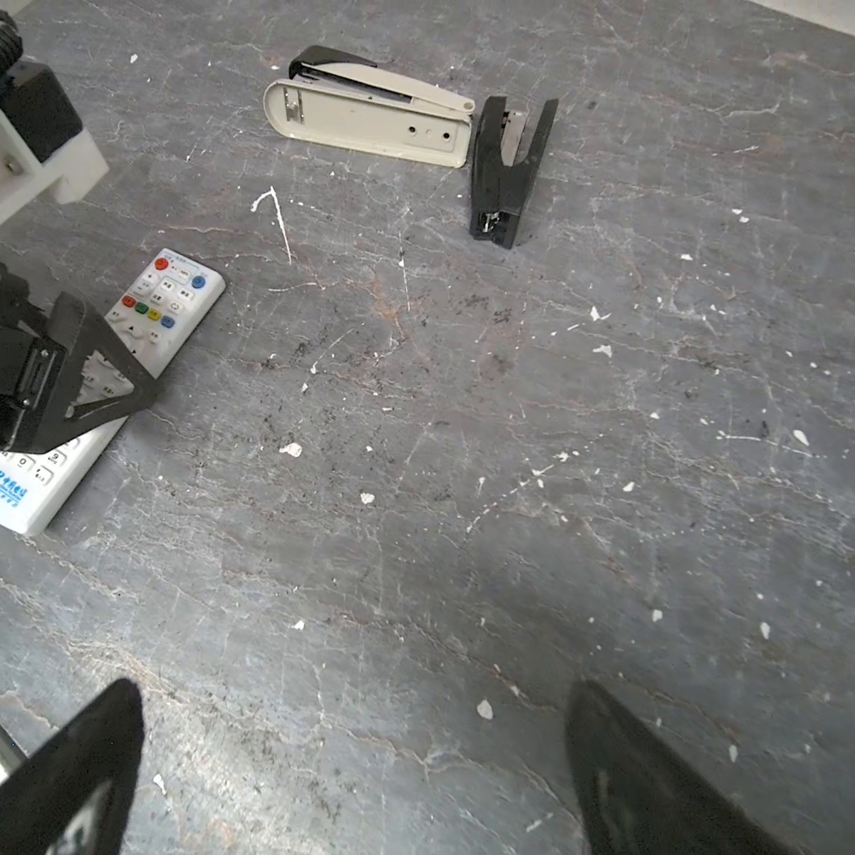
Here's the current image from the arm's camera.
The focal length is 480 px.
[request] Compute the depth of the stapler at pixel x=351, y=105 in camera coordinates. I need it in m. No need to be exact. Return JSON.
[reply] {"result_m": 0.35}
[request] For the log: distance between the stapler at pixel x=351, y=105 and the remote at pixel x=18, y=488 in m? No need to be exact. Return JSON.
[reply] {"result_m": 0.32}
